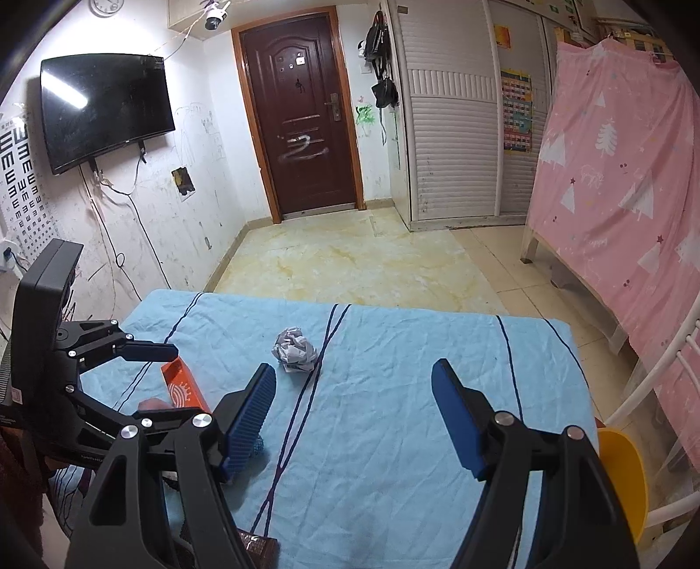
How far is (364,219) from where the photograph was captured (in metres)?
2.258

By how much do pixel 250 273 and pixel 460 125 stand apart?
1.824 metres

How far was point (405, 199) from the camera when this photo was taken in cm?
191.3

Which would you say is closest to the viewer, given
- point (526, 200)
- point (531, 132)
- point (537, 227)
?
point (537, 227)

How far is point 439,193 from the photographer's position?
5.920ft

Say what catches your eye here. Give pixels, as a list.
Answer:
- white chair [651,378]
- pink curtain [613,175]
- yellow bin [621,477]

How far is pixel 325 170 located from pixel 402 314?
232.6cm

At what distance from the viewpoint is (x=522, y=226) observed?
6.294 ft

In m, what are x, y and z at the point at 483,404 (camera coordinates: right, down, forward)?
(0.046, 0.037, 0.082)

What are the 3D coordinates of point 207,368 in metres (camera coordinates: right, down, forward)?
(-0.142, 0.069, 0.230)

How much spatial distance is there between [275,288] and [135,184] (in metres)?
1.063

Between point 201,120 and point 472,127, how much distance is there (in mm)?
2034

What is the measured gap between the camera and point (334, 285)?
1.590 metres

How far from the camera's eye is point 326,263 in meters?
1.786

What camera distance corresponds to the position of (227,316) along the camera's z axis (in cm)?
28.6

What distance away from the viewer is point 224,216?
1.992 meters

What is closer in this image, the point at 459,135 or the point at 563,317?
the point at 563,317

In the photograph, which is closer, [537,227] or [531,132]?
[537,227]
